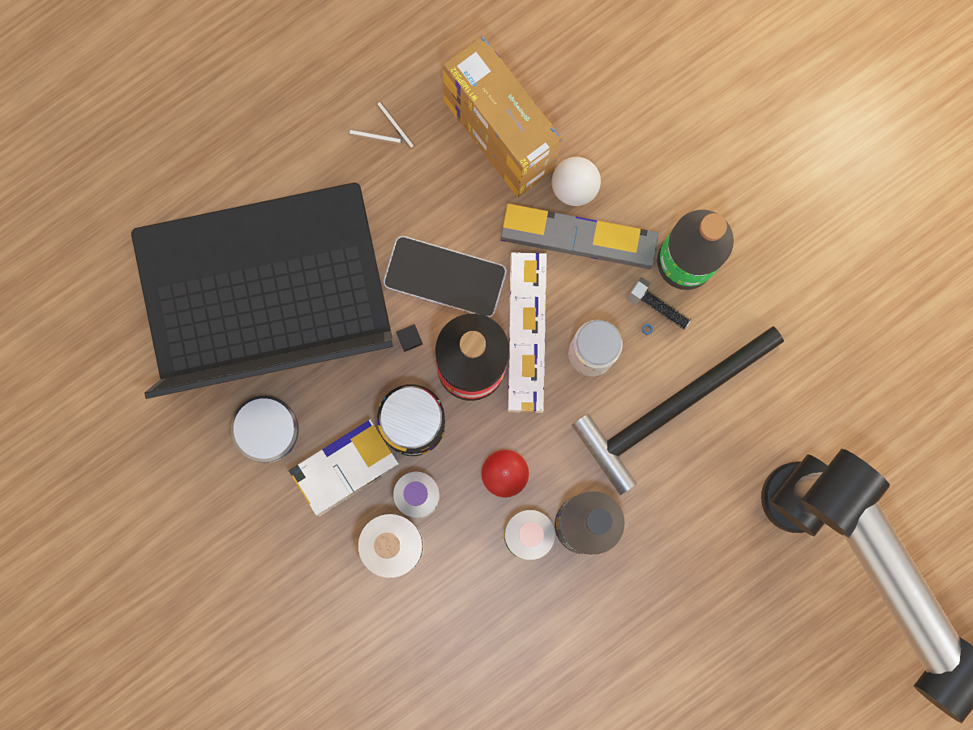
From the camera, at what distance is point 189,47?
9.174ft

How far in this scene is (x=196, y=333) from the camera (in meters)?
2.75

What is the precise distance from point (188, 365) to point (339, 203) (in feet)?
0.94

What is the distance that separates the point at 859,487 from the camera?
2.39 metres

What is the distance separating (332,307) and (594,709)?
0.62 metres

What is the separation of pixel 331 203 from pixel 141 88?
293 millimetres

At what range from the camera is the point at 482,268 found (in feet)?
9.08

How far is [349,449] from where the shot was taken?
2678 millimetres

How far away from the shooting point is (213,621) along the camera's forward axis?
8.962 feet

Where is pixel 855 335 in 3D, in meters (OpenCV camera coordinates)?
(0.481, -0.039, 2.776)

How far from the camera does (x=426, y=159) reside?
2788 mm

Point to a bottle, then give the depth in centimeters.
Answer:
(589, 523), 244.9 centimeters

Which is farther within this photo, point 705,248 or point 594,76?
point 594,76

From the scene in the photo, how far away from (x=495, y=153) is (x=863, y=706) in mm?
849

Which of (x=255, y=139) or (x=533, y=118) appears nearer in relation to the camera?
(x=533, y=118)

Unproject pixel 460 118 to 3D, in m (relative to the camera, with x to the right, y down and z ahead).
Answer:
(-0.034, -0.320, 2.763)

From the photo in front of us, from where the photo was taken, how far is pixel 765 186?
2.79m
